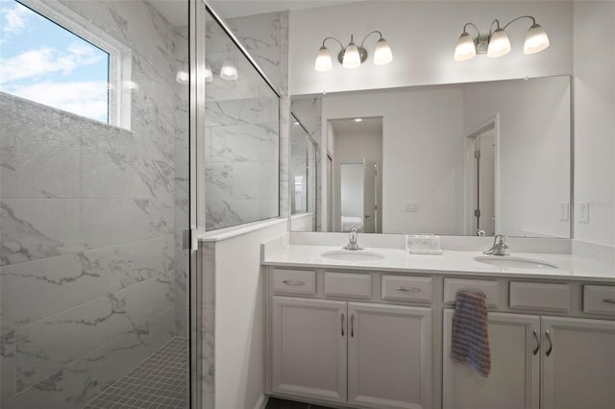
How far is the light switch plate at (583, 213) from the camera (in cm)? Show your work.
Opposite edges: (584, 202), (583, 223)
Actual span: about 12.7 cm
Span in pixels = sqrt((584 - 583)^2 + (223 - 202)^2) = 21 px
Focal length: about 290 px
Depth = focal length * actual span / span in pixels = 290 * 12.7 / 21 = 175.4 cm
